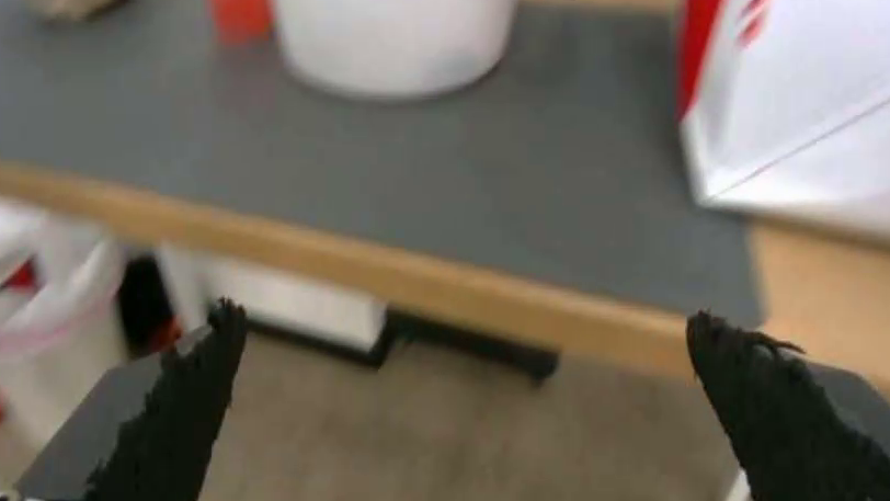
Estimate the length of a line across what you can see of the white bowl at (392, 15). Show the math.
Real size ≈ 18.8 cm
Opposite edges: (273, 15), (514, 15)
Size in pixels = 514 - 273 = 241 px
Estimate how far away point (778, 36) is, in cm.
26.0
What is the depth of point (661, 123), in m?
0.382
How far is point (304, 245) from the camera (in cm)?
30.4
